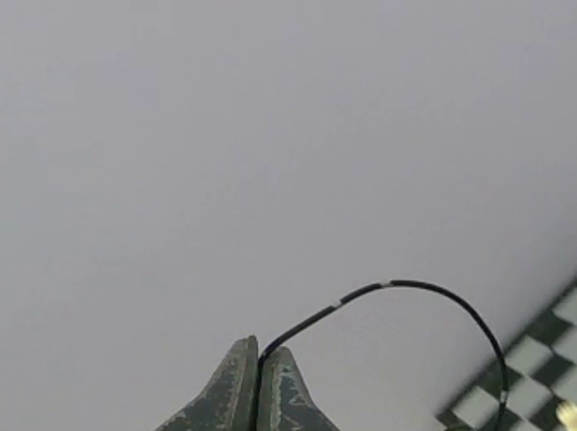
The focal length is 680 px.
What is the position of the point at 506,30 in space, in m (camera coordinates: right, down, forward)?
(0.198, -0.167, 0.629)

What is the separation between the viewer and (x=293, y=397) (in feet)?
0.354

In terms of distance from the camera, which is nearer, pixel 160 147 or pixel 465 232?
pixel 160 147

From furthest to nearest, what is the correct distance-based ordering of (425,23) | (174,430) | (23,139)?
(425,23), (23,139), (174,430)

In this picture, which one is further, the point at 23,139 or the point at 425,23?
the point at 425,23

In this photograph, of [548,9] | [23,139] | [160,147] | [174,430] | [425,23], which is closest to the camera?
[174,430]

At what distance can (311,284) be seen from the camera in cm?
59.2

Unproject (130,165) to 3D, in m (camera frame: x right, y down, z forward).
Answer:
(-0.119, -0.037, 0.520)

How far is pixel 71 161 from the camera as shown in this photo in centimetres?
50.3

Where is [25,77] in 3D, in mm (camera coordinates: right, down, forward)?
(-183, -96, 483)

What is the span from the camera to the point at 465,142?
630 mm

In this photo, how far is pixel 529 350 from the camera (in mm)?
653

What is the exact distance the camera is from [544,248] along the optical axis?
0.685 meters

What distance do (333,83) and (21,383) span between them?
1.129 ft

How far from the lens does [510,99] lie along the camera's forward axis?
0.641 meters

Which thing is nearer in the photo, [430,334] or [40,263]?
[40,263]

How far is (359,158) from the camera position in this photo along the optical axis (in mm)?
592

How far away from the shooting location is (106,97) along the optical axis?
0.506 meters

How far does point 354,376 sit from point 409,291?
0.095 m

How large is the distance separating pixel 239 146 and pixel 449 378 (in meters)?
0.317

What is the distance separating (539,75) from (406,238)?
20.2 cm

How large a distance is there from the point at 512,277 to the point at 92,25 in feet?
1.478

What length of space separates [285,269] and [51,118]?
220 millimetres
